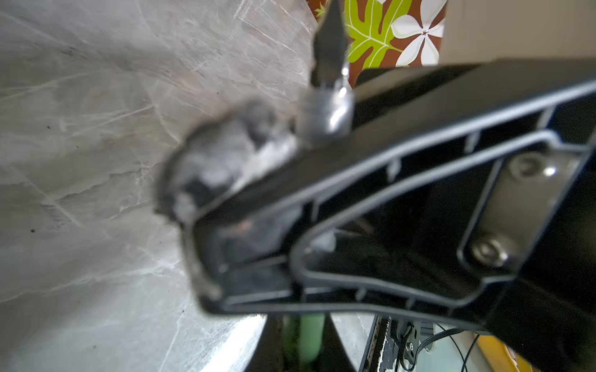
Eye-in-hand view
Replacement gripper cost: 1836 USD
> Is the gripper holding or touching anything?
It seems to be touching a green, rod-like object at the bottom of the view, though it's mostly hidden.
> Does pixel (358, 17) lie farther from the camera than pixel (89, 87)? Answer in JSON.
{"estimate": true}
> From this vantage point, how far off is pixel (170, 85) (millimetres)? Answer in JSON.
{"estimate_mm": 215}
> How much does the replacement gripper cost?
The replacement gripper costs 1836 USD.
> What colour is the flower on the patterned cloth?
White
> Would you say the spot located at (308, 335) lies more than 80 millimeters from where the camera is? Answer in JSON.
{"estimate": false}
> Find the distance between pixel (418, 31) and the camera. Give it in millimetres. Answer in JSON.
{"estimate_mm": 468}
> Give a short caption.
Black gripper over a grey marbled surface
